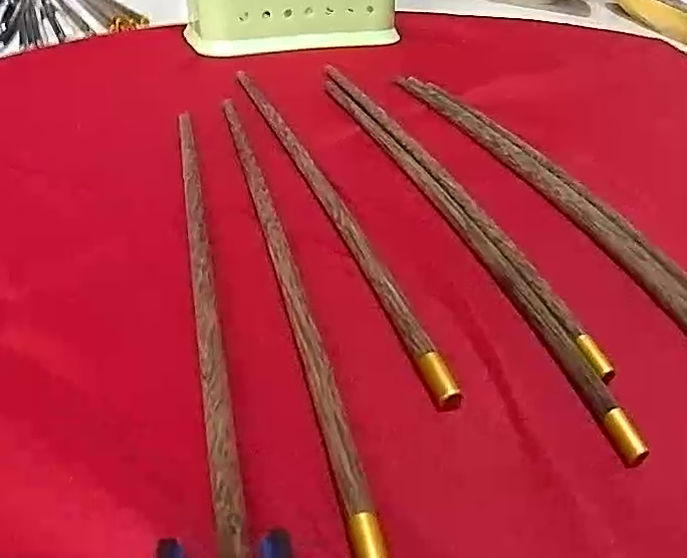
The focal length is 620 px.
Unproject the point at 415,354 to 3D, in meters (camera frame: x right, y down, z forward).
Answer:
(0.020, 0.020, 0.172)

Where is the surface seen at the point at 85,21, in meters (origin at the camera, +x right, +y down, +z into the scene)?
(-0.210, -0.238, 0.481)

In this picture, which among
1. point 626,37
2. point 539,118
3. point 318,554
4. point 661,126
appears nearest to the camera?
point 318,554

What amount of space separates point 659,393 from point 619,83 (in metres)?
0.317

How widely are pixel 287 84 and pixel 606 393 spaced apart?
24.4 centimetres

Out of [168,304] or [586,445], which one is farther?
[168,304]

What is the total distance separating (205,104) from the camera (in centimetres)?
31.2

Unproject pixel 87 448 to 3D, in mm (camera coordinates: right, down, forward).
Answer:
(-64, 42, 141)

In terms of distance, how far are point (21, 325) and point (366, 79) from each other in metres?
0.248

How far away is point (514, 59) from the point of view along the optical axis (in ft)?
1.359

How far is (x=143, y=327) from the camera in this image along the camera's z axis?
178 mm

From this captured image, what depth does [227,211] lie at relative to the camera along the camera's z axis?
22.9cm

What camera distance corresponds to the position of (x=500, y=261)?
0.688 ft

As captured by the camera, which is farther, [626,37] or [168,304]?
[626,37]

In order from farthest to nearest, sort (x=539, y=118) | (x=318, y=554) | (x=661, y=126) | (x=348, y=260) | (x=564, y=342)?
(x=661, y=126)
(x=539, y=118)
(x=348, y=260)
(x=564, y=342)
(x=318, y=554)

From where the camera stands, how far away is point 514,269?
0.678ft

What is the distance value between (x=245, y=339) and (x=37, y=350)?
0.207ft

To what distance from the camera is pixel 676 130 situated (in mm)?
360

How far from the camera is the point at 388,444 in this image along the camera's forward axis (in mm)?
151

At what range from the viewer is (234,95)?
32.2cm

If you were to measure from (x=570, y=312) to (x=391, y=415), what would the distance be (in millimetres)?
81

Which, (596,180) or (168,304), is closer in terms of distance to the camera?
(168,304)

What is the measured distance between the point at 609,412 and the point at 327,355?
0.271ft
